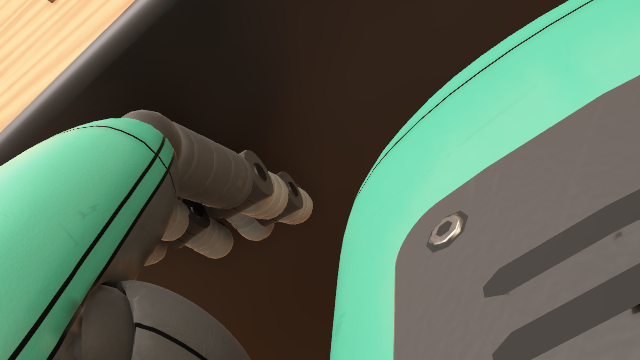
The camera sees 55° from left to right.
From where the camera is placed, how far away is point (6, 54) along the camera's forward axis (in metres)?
1.116

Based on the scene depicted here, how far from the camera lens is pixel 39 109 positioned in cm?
19.3

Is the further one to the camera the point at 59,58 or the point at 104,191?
the point at 59,58

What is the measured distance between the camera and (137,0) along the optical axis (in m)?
0.178

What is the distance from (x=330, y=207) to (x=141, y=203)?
0.154m

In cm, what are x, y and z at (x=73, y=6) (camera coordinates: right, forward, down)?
(-40.6, 100.7, -28.6)

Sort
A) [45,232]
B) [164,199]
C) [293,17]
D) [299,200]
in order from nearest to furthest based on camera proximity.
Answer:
[45,232]
[164,199]
[293,17]
[299,200]

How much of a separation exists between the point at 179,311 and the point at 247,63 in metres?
0.112

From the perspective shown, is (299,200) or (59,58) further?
(59,58)

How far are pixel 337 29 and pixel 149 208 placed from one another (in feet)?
0.339

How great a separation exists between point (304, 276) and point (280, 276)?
0.49 inches

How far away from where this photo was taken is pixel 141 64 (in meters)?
0.186

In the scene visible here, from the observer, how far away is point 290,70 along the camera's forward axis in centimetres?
20.2

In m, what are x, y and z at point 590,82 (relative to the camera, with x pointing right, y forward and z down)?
(0.019, 0.043, -0.007)

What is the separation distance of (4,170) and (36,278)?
0.036m

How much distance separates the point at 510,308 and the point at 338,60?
0.181 m

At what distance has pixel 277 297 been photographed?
305mm

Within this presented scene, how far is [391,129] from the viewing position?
236 mm

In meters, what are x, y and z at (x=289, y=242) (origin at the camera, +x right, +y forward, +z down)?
(-0.014, 0.274, 0.028)

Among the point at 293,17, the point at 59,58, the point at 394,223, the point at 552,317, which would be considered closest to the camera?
the point at 552,317

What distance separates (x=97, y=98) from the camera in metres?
0.191

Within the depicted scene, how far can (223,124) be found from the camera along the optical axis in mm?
212

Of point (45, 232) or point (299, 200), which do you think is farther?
point (299, 200)
